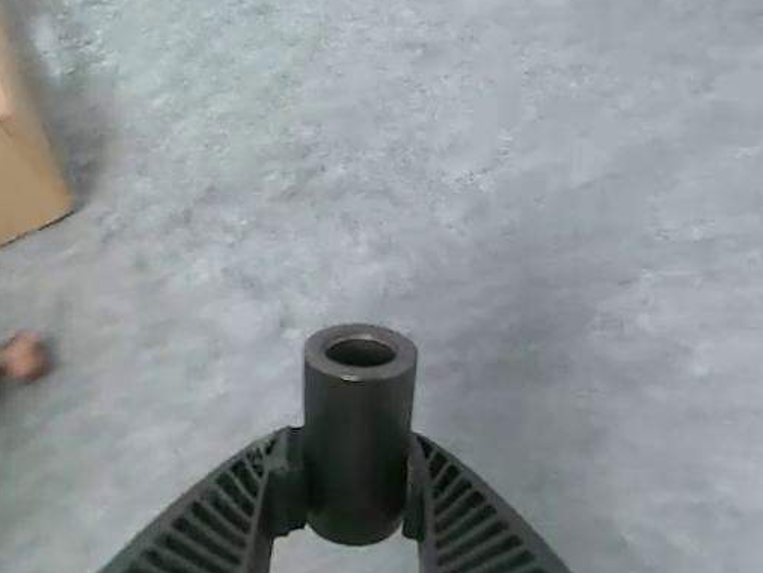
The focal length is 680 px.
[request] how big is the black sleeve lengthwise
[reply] 1.7 inches or so.
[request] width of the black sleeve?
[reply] My estimate is 0.8 inches.
